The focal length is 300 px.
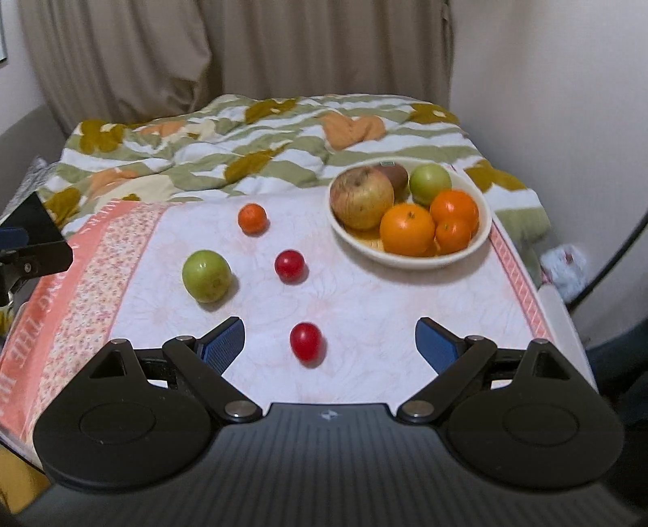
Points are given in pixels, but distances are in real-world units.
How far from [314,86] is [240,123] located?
0.487 m

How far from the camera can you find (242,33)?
1.075m

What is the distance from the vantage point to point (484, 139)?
102.1 centimetres

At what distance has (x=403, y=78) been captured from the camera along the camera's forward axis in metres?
1.318

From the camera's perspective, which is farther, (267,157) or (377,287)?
(267,157)

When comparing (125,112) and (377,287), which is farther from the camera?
(125,112)

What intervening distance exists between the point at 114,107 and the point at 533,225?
1787 mm

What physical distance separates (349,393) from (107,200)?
0.887 meters

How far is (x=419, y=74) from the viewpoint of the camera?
50.52 inches

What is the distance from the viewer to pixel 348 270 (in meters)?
0.319

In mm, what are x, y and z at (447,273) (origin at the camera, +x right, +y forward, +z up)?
(126, 305, -25)

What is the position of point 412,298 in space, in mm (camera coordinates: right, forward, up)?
(82, 288, -47)

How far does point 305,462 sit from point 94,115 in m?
1.840

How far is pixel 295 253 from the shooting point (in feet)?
1.012

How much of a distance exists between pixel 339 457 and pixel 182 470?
27 millimetres

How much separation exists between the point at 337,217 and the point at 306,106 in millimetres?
945

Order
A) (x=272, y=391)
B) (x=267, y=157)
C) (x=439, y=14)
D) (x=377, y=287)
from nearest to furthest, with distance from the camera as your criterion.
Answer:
(x=272, y=391) → (x=377, y=287) → (x=267, y=157) → (x=439, y=14)

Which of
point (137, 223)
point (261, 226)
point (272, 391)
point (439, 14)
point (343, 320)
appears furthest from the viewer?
point (439, 14)

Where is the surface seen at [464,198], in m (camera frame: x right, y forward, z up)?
(0.153, 0.314, 0.059)

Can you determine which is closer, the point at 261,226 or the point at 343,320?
the point at 343,320

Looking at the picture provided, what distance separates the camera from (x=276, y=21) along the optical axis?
1069 mm

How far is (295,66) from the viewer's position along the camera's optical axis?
1.253m

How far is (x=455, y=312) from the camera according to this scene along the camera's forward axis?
27.1 centimetres
